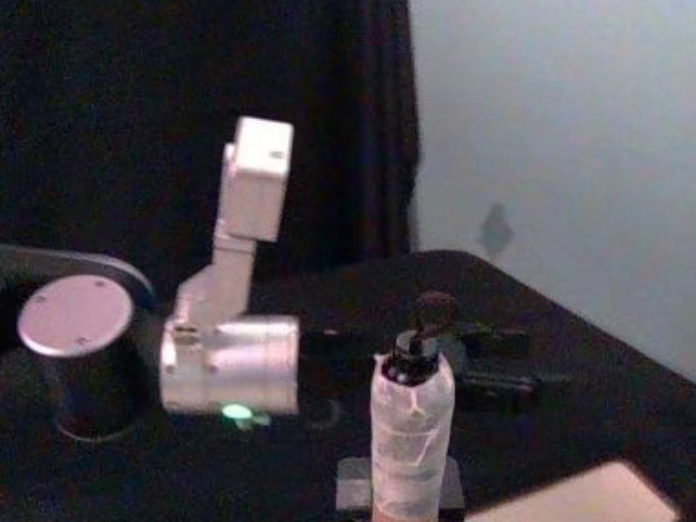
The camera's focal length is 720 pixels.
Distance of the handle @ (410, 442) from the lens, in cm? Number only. 12.1
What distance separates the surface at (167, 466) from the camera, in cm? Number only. 55.6
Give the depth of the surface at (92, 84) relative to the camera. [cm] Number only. 83.0
